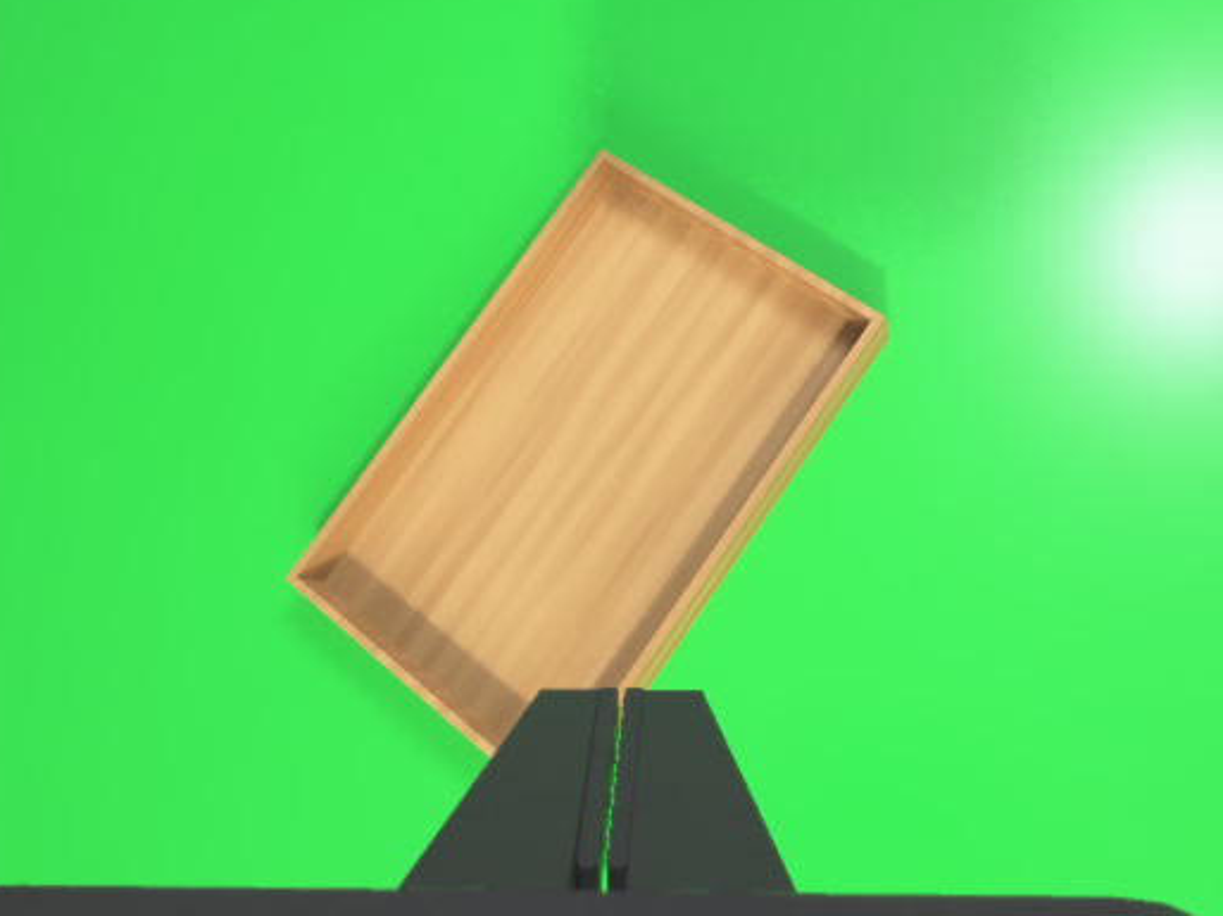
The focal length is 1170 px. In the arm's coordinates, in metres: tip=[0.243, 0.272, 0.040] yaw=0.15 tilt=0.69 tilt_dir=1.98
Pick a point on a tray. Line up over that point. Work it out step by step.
Tray: at (588, 455)
Where the gripper would land if it went straight down: (788, 706)
Gap right in the picture: about -0.047 m
Gap up in the picture: about 0.058 m
Picture right, in the arm's axes = (cos(yaw), sin(yaw)) = (cos(0.15), sin(0.15)) = (0.989, 0.149)
Picture up, in the arm's axes = (-sin(yaw), cos(yaw)) = (-0.149, 0.989)
Move = gap right * picture right + gap up * picture up = -0.047 * (0.989, 0.149) + 0.058 * (-0.149, 0.989) = (-0.055, 0.050) m
New position = tip + move = (0.243, 0.272) + (-0.055, 0.050) = (0.188, 0.322) m
Distance to move = sqrt((-0.055)^2 + 0.050^2) = 0.074 m
Already lined up (within 0.02 m)? 0.074 >= 0.02, so no
